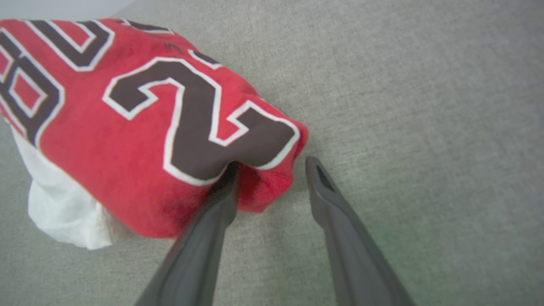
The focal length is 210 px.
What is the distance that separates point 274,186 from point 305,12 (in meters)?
0.144

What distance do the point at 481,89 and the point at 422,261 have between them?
0.094m

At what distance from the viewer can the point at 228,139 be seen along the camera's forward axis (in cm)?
8.0

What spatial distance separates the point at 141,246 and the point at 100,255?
0.041 m

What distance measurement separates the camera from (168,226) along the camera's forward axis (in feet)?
0.265

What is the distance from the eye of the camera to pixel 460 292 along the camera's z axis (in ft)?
0.273

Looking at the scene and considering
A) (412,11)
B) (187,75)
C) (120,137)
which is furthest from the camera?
(412,11)

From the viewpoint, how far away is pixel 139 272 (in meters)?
0.136

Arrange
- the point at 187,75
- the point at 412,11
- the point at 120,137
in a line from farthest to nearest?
the point at 412,11 → the point at 187,75 → the point at 120,137

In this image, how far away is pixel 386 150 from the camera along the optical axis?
0.364 feet

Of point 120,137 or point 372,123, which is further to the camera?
point 372,123

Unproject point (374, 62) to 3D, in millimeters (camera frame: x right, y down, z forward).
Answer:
(65, -55, 129)

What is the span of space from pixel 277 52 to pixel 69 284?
24.3 cm

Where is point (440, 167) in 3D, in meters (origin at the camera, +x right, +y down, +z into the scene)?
(0.084, 0.009, 0.100)

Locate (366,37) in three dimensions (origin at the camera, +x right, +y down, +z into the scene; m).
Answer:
(0.065, -0.076, 0.137)

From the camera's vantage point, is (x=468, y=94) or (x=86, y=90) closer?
(x=86, y=90)

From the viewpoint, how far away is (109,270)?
14.4 cm

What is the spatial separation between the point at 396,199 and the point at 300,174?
5.1 centimetres

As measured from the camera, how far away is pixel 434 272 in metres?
0.089

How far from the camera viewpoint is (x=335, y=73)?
135 mm

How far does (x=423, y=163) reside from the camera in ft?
0.339

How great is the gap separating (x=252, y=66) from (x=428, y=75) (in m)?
0.114

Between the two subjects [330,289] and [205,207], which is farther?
[330,289]
